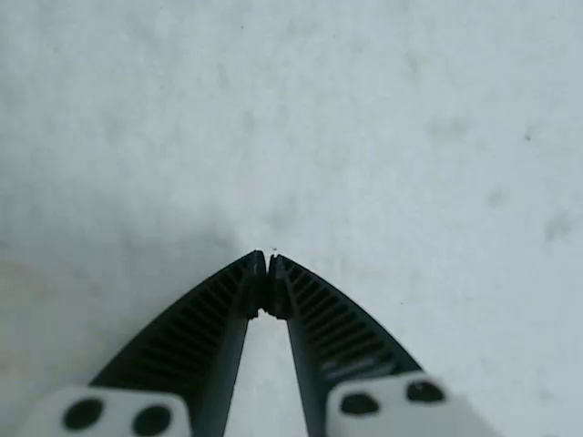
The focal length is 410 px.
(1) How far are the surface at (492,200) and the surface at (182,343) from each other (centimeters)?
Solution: 16.6 cm
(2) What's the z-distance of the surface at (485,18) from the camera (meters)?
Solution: 0.198 m
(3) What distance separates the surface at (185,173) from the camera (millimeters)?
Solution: 154 mm
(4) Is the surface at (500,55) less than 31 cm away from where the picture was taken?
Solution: Yep
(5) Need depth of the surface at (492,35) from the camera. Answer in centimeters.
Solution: 19.9 cm
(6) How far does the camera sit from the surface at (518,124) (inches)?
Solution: 8.1 in
